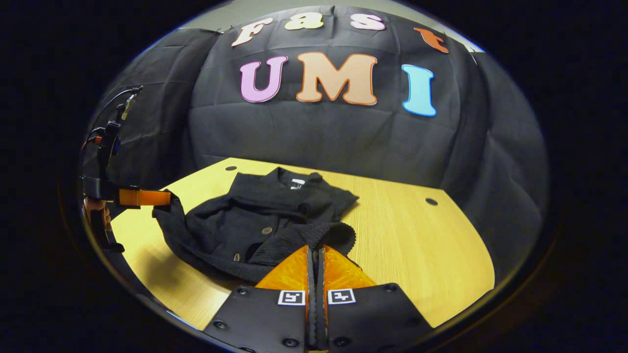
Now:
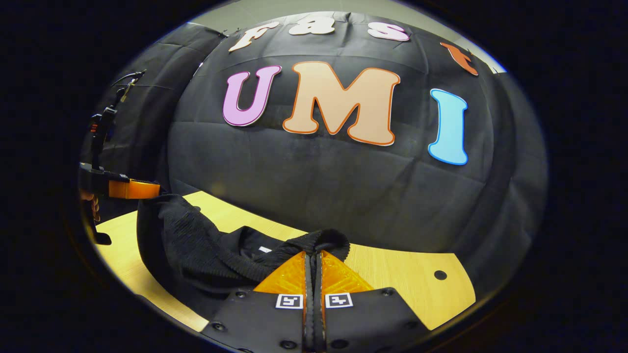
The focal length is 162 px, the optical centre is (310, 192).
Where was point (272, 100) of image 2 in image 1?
[284, 81]
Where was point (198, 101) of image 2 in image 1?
[214, 87]
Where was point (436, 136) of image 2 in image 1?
[408, 96]
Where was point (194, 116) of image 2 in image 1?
[213, 100]
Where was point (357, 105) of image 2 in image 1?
[347, 79]
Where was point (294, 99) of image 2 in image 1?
[302, 79]
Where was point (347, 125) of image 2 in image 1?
[342, 93]
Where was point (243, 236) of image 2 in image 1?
[280, 174]
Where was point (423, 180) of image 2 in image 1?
[402, 127]
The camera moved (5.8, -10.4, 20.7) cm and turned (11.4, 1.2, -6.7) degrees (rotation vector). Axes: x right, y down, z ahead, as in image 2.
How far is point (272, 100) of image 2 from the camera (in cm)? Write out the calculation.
Same point in image 1: (284, 81)
Lens distortion: too large to triangulate
Depth: about 47.5 cm
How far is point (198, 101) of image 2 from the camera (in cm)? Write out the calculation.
Same point in image 1: (214, 87)
Lens distortion: too large to triangulate
Depth: about 53.1 cm
